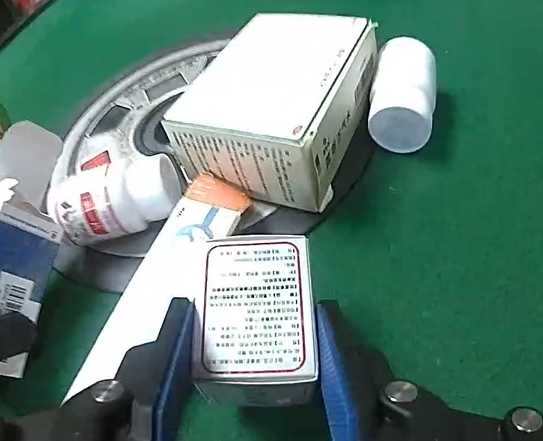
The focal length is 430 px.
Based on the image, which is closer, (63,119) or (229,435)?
(229,435)

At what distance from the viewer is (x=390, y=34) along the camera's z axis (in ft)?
0.85

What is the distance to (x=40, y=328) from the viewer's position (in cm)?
17.8

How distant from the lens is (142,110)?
0.27 metres

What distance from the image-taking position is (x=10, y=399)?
6.17 inches

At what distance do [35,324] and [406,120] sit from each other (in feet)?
0.61

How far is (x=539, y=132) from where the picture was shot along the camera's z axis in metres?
0.18

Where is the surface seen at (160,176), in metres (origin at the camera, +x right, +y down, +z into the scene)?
(-0.049, -0.019, 0.183)

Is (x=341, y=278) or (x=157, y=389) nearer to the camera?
(x=157, y=389)

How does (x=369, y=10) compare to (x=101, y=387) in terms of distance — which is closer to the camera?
(x=101, y=387)

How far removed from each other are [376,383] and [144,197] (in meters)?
0.13

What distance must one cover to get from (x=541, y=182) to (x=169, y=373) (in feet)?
0.56

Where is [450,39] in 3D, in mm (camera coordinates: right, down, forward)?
(117, -115, 242)

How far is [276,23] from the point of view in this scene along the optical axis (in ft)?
0.68

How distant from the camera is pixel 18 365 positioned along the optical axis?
0.525ft

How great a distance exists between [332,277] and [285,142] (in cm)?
5.5

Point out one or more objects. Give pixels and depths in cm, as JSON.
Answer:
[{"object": "white cylinder", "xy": [401, 97], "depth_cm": 17.8}]

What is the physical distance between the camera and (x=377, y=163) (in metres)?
0.19
